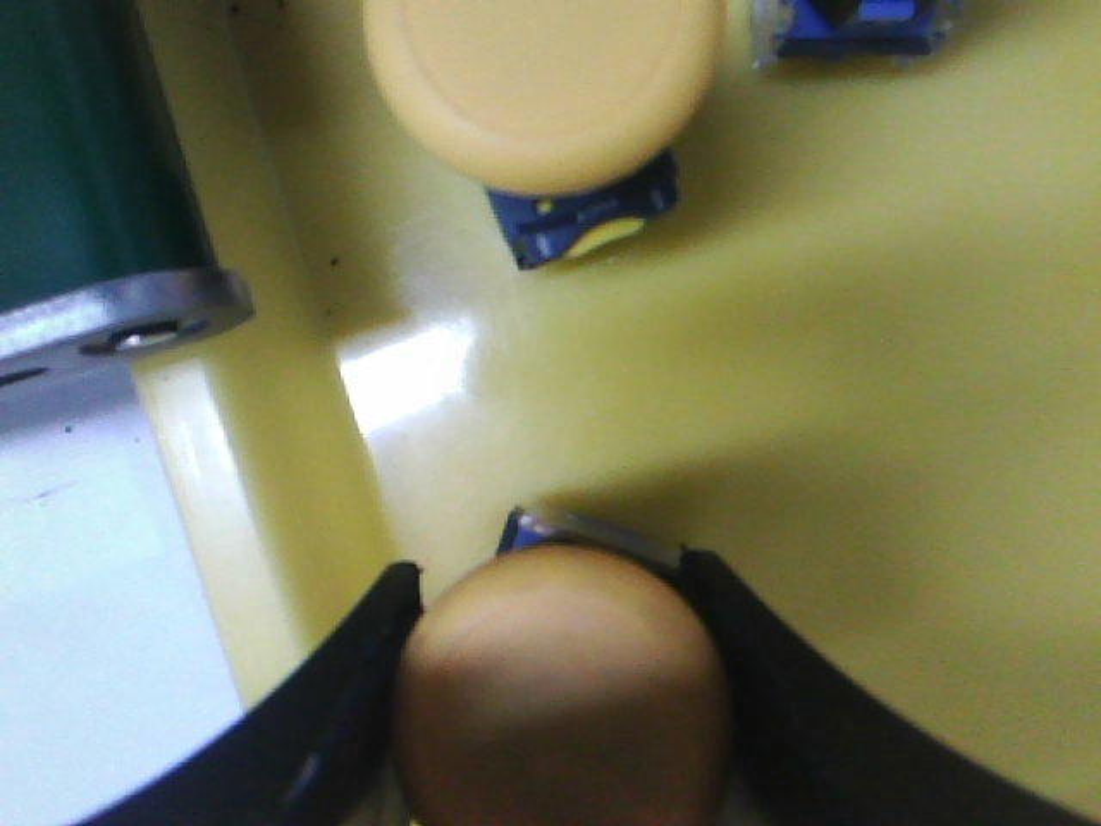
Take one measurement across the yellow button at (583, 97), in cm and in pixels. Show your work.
Actual size ≈ 3.3 cm
Edges: (386, 97), (701, 97)
Size in the image = 701 − 386 = 315 px
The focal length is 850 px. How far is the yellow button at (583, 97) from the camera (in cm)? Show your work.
Distance = focal length × actual size / size in the image = 850 × 3.3 / 315 = 8.9 cm
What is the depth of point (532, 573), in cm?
9.1
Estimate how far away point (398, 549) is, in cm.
16.7
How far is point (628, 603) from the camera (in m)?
0.089
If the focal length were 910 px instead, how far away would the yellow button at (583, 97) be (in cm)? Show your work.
Distance = focal length × actual size / size in the image = 910 × 3.3 / 315 = 9.5 cm
